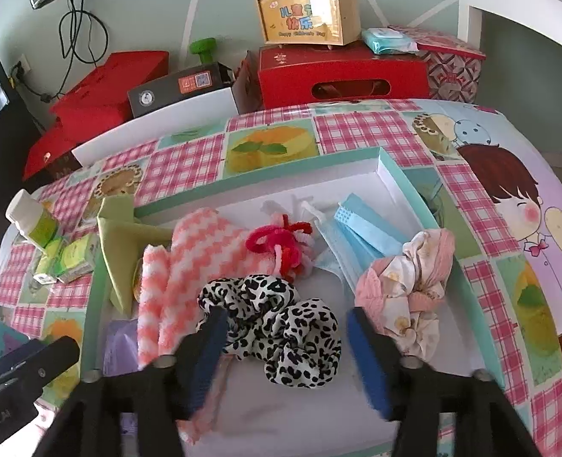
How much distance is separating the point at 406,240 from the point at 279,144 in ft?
0.662

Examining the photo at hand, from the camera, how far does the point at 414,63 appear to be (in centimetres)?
38.4

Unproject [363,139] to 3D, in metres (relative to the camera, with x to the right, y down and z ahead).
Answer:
(0.099, -0.108, 0.293)

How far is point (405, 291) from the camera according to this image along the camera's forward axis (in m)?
0.130

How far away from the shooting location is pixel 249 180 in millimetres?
243

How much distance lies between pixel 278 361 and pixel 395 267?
0.084 m

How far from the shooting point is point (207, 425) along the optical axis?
130 millimetres

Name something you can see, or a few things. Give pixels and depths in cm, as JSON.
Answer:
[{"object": "pink-and-white cloth", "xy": [200, 266], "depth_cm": 17.4}, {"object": "leopard scrunchie", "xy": [289, 325], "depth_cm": 13.3}]

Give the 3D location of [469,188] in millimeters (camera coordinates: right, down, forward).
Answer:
(198, -46, 221)

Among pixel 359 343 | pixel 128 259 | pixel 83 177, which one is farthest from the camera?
pixel 83 177

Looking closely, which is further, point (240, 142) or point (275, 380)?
point (240, 142)

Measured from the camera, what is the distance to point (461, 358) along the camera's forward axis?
0.428ft

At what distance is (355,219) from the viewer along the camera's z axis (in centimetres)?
17.9

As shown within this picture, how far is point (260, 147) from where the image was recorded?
1.024 ft

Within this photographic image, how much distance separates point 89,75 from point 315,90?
1.895 ft

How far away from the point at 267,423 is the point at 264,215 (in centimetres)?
17.3

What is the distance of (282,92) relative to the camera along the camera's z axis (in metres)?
0.426

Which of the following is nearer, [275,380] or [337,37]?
[275,380]
